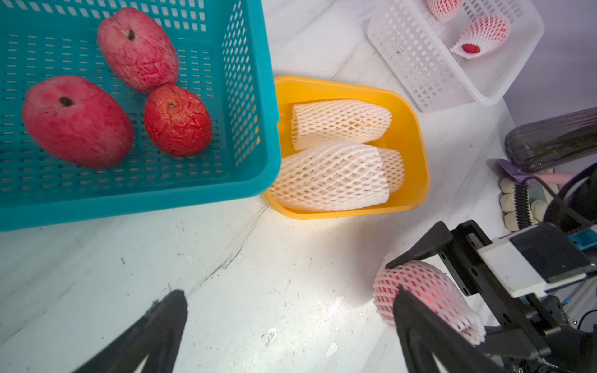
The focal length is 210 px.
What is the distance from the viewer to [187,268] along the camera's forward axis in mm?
238

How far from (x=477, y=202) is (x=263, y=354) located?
46.2cm

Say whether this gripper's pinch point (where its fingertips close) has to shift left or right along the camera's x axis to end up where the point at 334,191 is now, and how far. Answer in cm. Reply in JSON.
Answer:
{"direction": "right", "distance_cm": 4.4}

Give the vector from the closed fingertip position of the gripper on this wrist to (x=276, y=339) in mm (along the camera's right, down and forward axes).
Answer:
(-20, 125, 157)

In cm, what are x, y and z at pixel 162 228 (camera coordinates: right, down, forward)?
(-14.9, 4.8, 23.9)

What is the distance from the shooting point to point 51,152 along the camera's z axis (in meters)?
0.183

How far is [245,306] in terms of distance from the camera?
0.249 meters

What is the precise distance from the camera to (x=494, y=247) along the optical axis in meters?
0.156

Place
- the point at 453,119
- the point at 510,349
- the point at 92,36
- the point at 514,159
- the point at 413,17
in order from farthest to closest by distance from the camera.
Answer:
1. the point at 514,159
2. the point at 453,119
3. the point at 413,17
4. the point at 92,36
5. the point at 510,349

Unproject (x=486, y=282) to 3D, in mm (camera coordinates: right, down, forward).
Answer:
(187, 90, 203)

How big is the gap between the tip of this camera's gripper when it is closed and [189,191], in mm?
111

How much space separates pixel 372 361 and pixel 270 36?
0.473 meters

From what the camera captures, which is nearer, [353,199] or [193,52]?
[353,199]

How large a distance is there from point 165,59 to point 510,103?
2.497 ft

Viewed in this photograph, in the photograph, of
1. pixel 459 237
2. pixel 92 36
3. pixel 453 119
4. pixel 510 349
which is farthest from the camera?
pixel 453 119

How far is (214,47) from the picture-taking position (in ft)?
0.976

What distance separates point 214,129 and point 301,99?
4.86 inches

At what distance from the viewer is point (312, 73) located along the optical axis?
35.0cm

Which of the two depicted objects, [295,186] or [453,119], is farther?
[453,119]

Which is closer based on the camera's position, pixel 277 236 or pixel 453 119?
pixel 277 236

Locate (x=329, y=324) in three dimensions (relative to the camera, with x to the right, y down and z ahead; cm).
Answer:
(4.7, 17.3, 27.6)

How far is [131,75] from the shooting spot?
8.71 inches

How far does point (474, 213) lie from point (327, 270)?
1.083 ft

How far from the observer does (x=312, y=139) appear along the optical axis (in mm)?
281

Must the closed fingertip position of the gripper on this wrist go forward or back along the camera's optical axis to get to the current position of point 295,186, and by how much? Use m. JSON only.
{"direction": "forward", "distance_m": 0.144}

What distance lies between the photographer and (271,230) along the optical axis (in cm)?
27.7

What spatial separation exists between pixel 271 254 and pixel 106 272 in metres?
0.173
